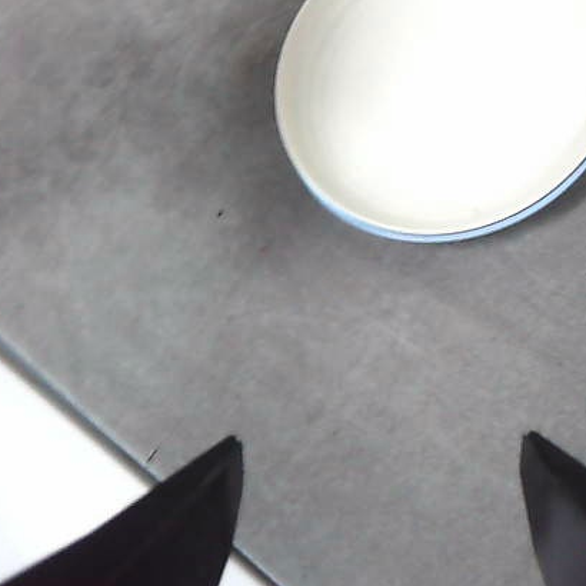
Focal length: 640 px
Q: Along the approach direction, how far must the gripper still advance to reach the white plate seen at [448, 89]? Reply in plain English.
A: Something like 12.1 inches.
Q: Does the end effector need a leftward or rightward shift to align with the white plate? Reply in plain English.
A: Right!
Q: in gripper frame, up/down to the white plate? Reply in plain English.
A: Go 2.0 inches up.
